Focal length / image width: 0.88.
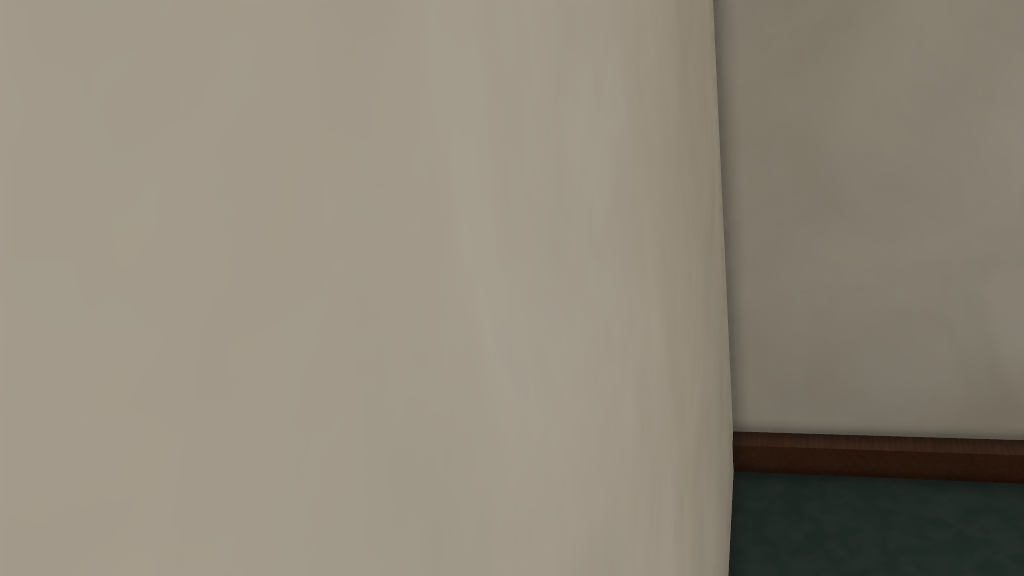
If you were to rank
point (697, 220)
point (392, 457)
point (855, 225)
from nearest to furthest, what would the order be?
1. point (392, 457)
2. point (697, 220)
3. point (855, 225)

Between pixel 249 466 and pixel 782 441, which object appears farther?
pixel 782 441

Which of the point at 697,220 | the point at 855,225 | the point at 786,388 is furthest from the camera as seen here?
the point at 786,388

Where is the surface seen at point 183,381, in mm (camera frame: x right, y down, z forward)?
(-62, 18, 170)

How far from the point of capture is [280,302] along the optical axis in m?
0.20

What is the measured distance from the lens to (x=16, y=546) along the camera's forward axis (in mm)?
133

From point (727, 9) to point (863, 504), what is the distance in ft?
3.62

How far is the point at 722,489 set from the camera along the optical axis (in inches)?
68.08

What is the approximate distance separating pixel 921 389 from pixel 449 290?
74.89 inches

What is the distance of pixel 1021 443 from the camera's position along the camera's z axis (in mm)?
1963

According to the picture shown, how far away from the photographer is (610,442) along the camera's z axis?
59.7 centimetres

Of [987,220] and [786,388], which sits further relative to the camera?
[786,388]

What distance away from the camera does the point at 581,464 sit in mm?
509

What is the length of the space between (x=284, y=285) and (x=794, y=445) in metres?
2.02

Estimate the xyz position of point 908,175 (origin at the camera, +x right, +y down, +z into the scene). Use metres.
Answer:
(0.757, -0.215, 1.733)

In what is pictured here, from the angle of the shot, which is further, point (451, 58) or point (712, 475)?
point (712, 475)

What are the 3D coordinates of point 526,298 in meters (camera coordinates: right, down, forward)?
(0.006, 0.005, 0.403)

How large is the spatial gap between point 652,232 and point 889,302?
1.25m

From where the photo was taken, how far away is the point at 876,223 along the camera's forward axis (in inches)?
70.76

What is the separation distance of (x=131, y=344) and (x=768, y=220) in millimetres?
1797

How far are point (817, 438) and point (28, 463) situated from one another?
2113 mm

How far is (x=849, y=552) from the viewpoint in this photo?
1.88m

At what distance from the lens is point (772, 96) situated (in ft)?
5.63
